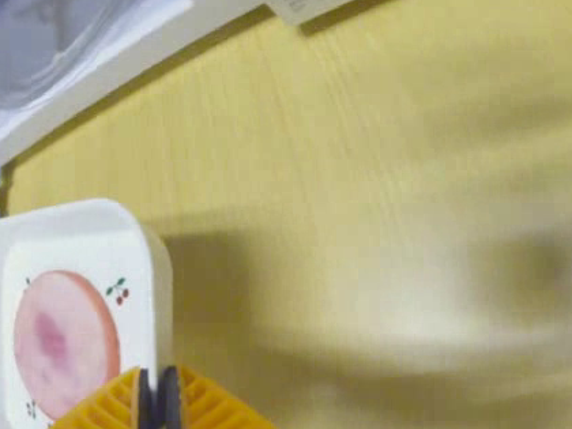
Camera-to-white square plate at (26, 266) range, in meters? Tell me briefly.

0.20 m.

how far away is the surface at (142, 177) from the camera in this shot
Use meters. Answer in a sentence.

I'd estimate 0.29 m.

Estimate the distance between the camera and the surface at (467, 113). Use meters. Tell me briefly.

Roughly 0.20 m.

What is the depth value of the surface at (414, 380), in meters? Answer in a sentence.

Its depth is about 0.19 m.

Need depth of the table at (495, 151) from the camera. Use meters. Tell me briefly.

0.19 m, roughly.

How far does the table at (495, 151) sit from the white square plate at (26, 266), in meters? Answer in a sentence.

The distance is about 0.24 m.

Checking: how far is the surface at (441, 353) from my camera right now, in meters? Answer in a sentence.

I'd say 0.19 m.

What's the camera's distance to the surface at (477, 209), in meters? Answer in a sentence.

The surface at (477, 209) sits about 0.19 m away.

